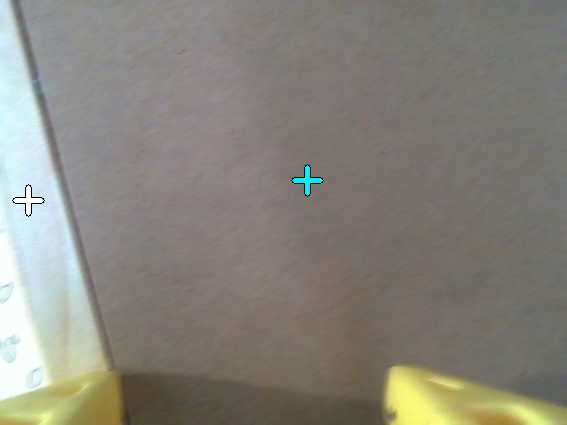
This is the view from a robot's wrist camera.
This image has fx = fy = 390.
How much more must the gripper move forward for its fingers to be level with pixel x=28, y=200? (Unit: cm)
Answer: 2.7 cm.
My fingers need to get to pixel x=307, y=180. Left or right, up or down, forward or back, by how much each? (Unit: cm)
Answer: Right 1.5 cm; up 4.1 cm; forward 3.5 cm.
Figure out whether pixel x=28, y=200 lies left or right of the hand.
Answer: Left.
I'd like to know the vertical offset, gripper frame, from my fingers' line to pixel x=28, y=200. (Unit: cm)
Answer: Up 3.8 cm.
